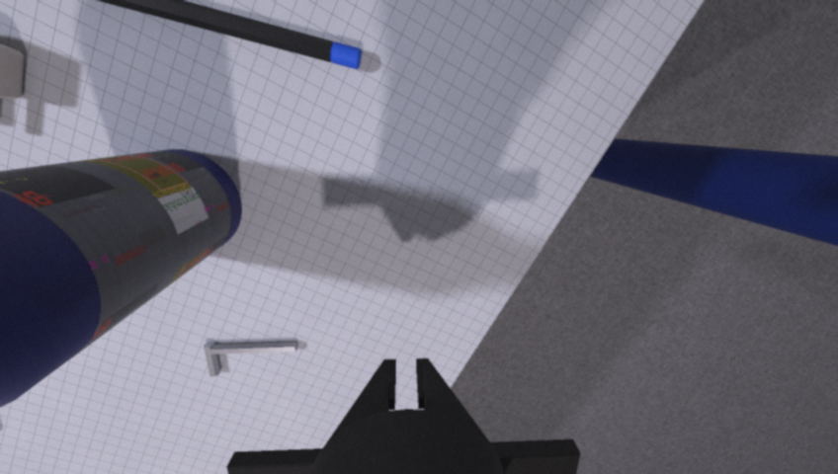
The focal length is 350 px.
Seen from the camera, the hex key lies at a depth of 222 millimetres.
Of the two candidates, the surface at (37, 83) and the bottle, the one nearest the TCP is the bottle.
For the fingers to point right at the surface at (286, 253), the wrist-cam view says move up.
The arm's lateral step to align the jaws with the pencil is 73 millimetres to the left.
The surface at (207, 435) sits 193 millimetres from the gripper's fingertips.
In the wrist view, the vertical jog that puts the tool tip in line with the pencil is 145 millimetres up.
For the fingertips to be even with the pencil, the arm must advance 59 millimetres.
